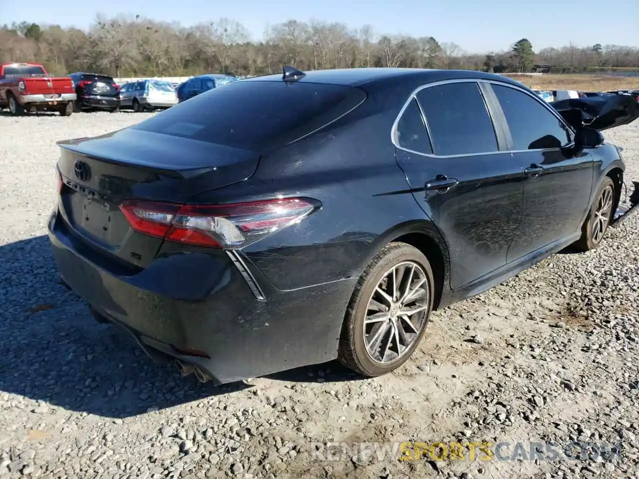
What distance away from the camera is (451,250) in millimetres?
3273

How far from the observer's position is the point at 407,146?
304 cm

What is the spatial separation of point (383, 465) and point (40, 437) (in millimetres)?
1618

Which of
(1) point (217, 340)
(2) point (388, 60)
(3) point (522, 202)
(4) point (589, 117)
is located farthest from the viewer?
(2) point (388, 60)

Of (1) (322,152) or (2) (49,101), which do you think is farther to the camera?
(2) (49,101)

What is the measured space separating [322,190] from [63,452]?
1.69 metres

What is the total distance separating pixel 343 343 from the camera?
2828mm

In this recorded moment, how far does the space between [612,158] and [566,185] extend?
1132 mm

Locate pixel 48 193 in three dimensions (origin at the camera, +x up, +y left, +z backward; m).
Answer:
(0.61, 3.61, -7.17)

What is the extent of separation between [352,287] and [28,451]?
66.0 inches

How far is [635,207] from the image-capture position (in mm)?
6324

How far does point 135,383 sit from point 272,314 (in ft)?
3.53

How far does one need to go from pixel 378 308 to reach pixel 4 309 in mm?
2684

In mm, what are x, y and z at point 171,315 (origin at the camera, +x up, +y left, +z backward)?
(-331, 645, -2350)

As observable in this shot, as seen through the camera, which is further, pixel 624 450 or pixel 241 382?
pixel 241 382

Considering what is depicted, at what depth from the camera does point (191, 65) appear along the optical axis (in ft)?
261

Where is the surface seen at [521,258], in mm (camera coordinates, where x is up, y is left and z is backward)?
(-139, -1508, -4004)

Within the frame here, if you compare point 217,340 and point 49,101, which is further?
point 49,101

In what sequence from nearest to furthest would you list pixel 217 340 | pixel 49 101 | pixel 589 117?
pixel 217 340 < pixel 589 117 < pixel 49 101

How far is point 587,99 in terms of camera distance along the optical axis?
7.18m

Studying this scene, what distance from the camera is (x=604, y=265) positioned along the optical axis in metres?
4.96

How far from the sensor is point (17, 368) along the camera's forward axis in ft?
10.1

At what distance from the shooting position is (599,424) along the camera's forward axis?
107 inches
